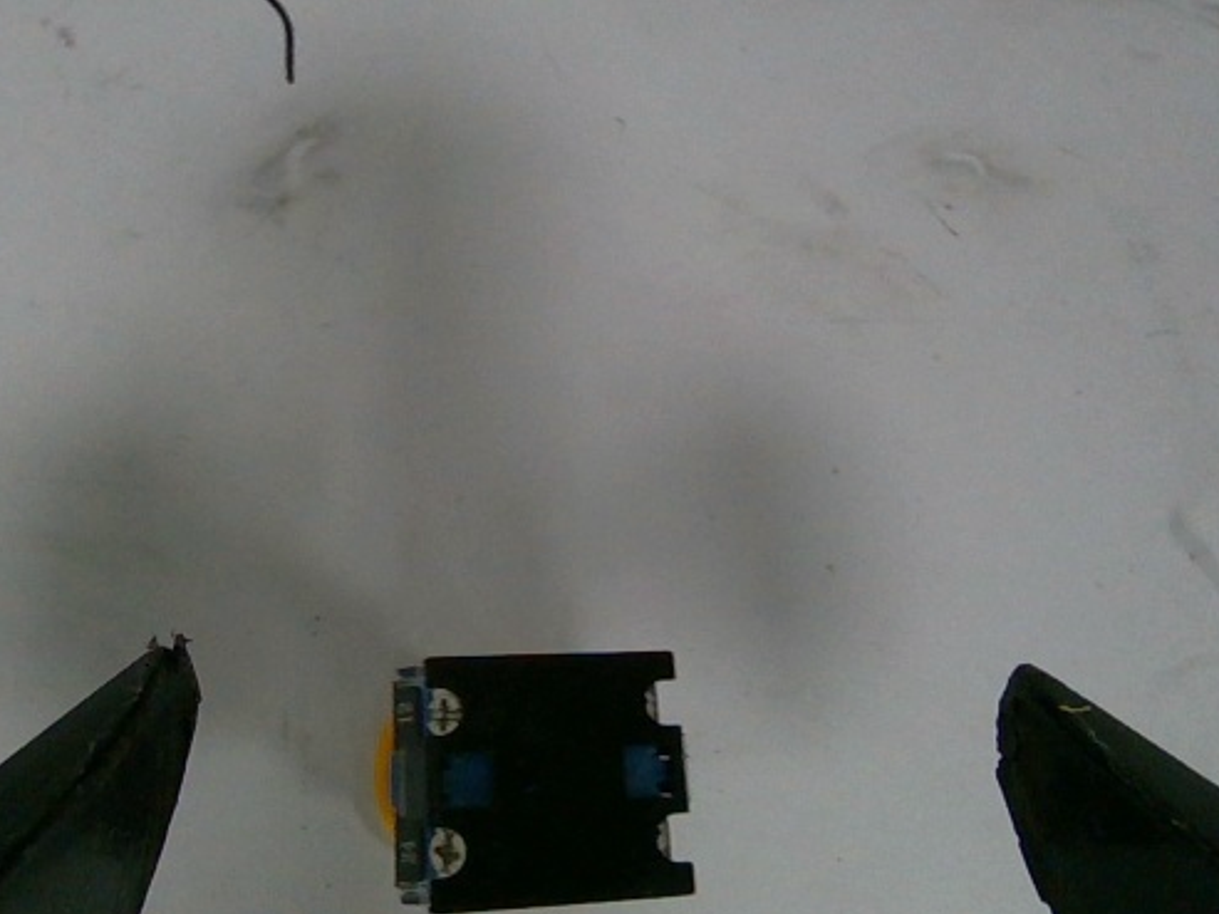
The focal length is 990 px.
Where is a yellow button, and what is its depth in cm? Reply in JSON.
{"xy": [543, 783], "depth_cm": 11.6}
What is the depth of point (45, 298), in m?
0.205
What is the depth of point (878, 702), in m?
0.203
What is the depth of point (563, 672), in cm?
12.1
